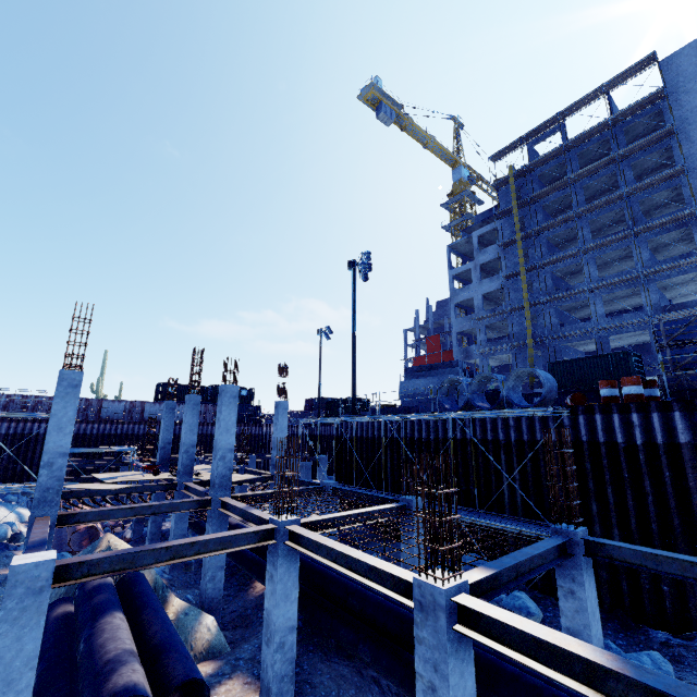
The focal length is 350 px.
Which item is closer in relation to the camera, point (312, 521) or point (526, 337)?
point (312, 521)

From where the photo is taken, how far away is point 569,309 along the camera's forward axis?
1503 inches

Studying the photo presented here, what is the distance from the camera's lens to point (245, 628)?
12.9m

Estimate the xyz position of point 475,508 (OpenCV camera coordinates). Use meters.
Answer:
(5.36, 6.74, 14.72)

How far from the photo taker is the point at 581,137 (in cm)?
3553

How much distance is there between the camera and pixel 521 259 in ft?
122

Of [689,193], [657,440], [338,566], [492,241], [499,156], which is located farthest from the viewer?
[492,241]

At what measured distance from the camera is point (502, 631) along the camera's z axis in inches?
181

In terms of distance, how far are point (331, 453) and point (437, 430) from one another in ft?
69.6

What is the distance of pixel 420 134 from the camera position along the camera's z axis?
5822 centimetres

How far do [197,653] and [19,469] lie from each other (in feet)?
103

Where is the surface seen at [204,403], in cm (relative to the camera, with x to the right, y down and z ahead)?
(-1809, 689, 4369)

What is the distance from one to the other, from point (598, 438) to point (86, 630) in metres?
15.2

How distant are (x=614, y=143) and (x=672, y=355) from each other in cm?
3429

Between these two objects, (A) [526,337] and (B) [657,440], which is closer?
(B) [657,440]

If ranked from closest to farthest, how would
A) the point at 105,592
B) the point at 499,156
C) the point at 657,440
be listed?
the point at 105,592 → the point at 657,440 → the point at 499,156

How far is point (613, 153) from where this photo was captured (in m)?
34.0

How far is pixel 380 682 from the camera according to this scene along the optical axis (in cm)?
926

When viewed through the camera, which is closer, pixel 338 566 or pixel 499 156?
pixel 338 566

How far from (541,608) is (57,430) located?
53.4ft

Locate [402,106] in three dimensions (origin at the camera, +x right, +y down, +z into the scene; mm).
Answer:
(8227, -36982, 53188)

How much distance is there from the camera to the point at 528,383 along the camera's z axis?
37.0 meters

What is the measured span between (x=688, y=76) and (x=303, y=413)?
61.7m
